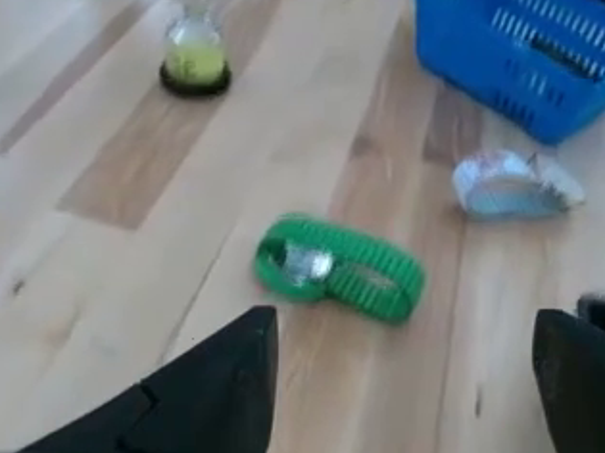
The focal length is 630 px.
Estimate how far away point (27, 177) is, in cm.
33.0
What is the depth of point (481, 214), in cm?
35.4
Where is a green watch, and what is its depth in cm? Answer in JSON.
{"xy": [319, 262], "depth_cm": 29.7}
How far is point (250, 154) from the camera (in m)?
0.371
